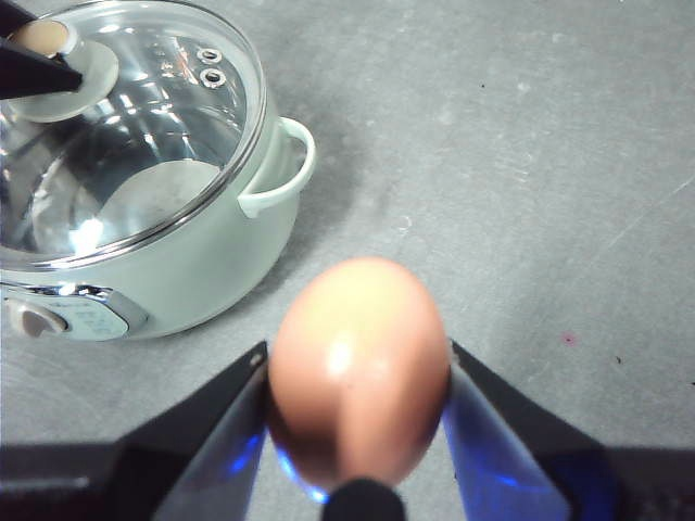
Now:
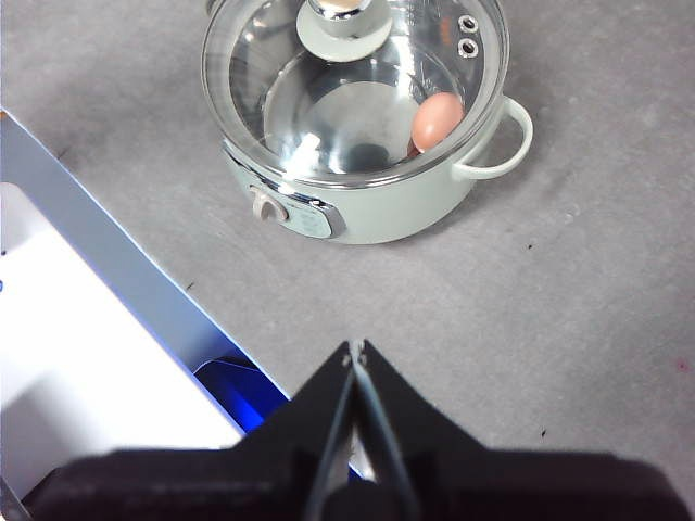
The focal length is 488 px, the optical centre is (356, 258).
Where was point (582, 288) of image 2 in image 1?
[441, 295]
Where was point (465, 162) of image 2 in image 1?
[251, 190]
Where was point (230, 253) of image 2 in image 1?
[25, 400]
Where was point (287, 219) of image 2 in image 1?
[67, 328]
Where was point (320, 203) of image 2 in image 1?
[92, 290]
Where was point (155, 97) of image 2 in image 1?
out of view
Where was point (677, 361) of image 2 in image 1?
[561, 337]
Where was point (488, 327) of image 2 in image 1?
hidden
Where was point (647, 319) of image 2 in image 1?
[516, 304]
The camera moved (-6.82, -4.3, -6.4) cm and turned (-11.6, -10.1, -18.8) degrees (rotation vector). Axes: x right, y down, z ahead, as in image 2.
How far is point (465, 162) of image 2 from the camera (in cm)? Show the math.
Match in image 1: (251, 190)
Lens distortion: small
With the camera's turn undone = (251, 190) rotated by (11.6, 10.1, 18.8) degrees = (379, 71)
Disparity in y = 71 - 162 = -91 px
Pixels from centre = 71 - 258 = -187 px
Depth = (focal length × move down - pixels from centre × move ahead) / disparity = (488 × (-4.3) - (-187) × (-6.4)) / (-91) = (-2098.4 - 1196.8) / (-91) = -3295.2 / (-91) = 36.2 cm
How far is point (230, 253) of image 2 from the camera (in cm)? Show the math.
Match in image 1: (25, 400)
Lens distortion: small
With the camera's turn undone = (25, 400) rotated by (11.6, 10.1, 18.8) degrees = (132, 203)
Disparity in x = 132 - 230 = -98 px
Pixels from centre = 132 - 356 = -224 px
Depth = (focal length × move right - pixels from centre × move ahead) / disparity = (488 × (-6.82) - (-224) × (-6.4)) / (-98) = (-3328.16 - 1433.6) / (-98) = -4761.76 / (-98) = 48.6 cm
